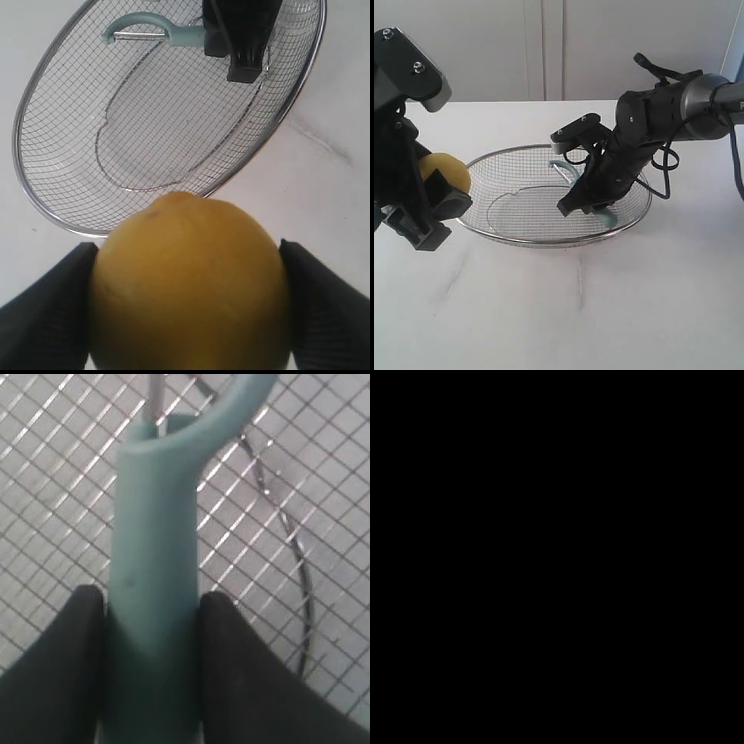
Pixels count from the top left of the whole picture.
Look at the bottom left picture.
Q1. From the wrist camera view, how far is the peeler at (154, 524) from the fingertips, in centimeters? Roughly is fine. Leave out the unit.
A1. 3

